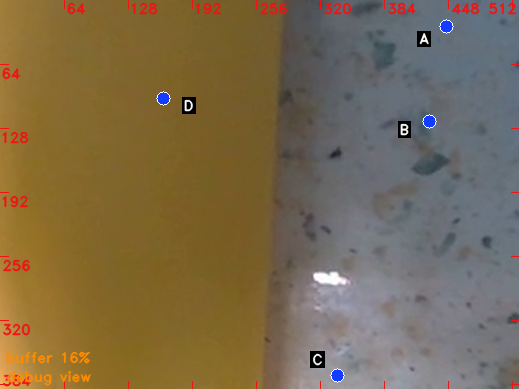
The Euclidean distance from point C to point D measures 3.8 cm.
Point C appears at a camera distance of 8.3 cm.
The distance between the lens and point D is 7.2 cm.
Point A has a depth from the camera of 6.4 cm.
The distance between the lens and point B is 6.8 cm.
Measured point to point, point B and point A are 0.9 cm apart.
